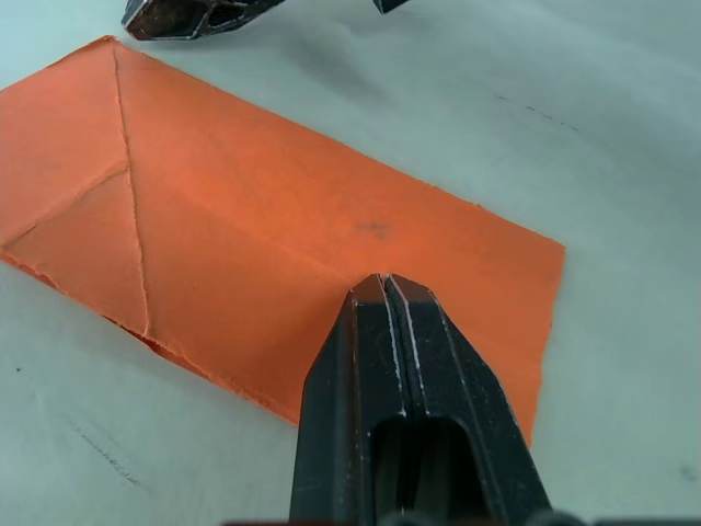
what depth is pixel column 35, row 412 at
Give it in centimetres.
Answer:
About 8.6 cm.
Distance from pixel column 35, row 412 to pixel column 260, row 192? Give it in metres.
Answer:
About 0.068 m.
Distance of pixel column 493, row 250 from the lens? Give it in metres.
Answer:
About 0.114 m.
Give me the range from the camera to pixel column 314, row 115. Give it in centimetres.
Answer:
About 13.1 cm.
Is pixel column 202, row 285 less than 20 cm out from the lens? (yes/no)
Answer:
Yes.
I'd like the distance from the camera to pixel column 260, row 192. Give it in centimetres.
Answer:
About 11.2 cm.
